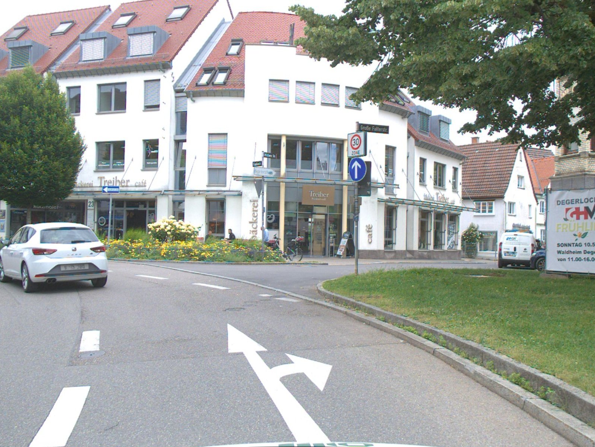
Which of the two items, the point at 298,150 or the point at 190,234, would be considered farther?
the point at 298,150

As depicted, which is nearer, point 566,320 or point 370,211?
point 566,320

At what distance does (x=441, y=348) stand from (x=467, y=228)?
45214 mm

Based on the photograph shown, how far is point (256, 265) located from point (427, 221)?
2052 cm

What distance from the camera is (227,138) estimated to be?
3248 cm

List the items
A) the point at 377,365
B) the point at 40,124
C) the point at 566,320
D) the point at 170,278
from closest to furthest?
the point at 377,365, the point at 566,320, the point at 170,278, the point at 40,124

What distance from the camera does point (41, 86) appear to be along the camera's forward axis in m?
30.8

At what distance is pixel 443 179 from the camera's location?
4197 centimetres

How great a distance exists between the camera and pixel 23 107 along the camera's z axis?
29.2 meters

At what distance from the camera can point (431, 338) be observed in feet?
24.5

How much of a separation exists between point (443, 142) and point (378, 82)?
112ft

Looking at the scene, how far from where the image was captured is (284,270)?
65.0 ft

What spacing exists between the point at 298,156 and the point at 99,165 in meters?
11.9

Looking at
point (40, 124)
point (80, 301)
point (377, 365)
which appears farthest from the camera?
point (40, 124)

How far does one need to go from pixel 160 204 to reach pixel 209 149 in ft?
13.3

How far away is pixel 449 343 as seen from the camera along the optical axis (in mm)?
7085

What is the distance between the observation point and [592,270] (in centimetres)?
1299

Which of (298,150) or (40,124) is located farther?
(298,150)

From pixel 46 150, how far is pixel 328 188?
47.2ft

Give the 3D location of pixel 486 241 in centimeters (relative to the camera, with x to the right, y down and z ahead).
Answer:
(1631, 151, 5181)

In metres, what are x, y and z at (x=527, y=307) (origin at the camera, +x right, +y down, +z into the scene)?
(3.46, 1.21, 9.07)

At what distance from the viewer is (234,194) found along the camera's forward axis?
31.0 m

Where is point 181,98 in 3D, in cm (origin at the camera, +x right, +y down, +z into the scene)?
(-655, -671, 3373)
